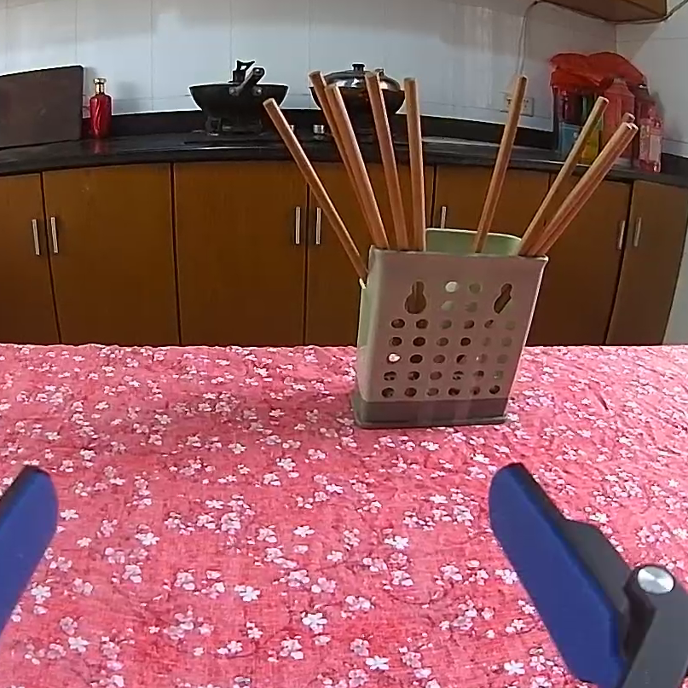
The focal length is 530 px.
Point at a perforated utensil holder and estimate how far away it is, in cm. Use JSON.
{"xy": [445, 319], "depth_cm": 35.9}
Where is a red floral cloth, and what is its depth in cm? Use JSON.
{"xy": [274, 634], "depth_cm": 22.5}
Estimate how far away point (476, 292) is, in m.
0.350
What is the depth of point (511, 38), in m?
1.786
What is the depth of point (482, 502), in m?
0.311
